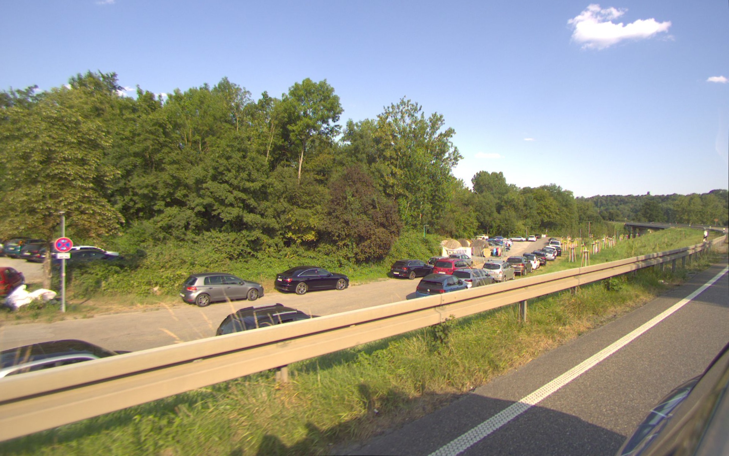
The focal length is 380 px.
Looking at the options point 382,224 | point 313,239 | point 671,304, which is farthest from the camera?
point 313,239

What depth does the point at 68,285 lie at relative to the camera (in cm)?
1946

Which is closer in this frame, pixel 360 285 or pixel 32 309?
pixel 32 309

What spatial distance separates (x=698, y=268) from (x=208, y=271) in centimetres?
2037

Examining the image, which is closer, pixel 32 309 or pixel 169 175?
pixel 32 309

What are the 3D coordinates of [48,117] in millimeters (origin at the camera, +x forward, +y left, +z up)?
(16701, 13799, 4530)

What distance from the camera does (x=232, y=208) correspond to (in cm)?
2772

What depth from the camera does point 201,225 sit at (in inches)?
1216

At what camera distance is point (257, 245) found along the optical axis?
100ft

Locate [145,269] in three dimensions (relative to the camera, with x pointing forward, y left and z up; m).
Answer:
(21.21, 12.06, -2.46)

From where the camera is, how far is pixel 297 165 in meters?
44.8

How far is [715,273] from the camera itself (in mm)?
11719

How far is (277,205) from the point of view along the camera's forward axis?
31974 millimetres

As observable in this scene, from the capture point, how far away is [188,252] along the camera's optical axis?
24.8 metres

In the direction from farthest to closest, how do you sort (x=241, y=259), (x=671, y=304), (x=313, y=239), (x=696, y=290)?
(x=313, y=239), (x=241, y=259), (x=696, y=290), (x=671, y=304)

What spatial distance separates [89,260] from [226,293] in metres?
8.21

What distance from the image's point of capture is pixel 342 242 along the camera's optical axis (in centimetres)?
3157

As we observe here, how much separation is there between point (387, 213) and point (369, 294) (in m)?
9.83

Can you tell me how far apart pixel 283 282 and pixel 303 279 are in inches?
47.6

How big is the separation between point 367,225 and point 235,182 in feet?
34.5

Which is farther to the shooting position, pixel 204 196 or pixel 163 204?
pixel 163 204

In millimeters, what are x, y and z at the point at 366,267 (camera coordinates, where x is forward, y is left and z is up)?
(32075, -597, -3576)

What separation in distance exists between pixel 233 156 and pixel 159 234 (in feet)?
29.4
